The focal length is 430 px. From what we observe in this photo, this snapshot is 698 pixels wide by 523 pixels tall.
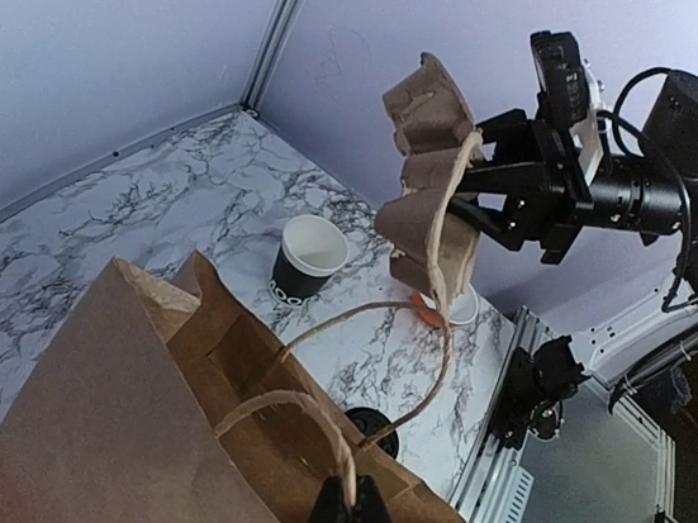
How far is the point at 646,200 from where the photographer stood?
24.9 centimetres

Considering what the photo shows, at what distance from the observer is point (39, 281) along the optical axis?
440 millimetres

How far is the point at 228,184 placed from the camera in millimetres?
685

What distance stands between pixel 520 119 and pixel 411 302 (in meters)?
0.44

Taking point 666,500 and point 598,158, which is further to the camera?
point 666,500

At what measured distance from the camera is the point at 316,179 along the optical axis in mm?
788

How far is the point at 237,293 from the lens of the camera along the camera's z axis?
0.56 m

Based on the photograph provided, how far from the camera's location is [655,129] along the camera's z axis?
0.23 metres

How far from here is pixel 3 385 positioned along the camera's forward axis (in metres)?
0.35

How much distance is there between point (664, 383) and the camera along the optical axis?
79.43 inches

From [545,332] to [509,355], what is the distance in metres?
0.15

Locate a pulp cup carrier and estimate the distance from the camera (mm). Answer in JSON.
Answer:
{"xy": [431, 172], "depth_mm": 239}

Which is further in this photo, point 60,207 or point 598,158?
point 60,207

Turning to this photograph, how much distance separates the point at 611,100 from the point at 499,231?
18.77 inches

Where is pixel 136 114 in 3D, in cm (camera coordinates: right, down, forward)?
(-35.5, -24.7, 62.9)

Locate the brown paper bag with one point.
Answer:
(110,426)

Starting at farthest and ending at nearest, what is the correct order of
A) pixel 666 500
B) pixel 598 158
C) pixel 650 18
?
pixel 666 500, pixel 650 18, pixel 598 158

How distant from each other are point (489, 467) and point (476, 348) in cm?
20.6

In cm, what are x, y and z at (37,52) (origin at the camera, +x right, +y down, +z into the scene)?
(-37.8, -25.7, 38.3)
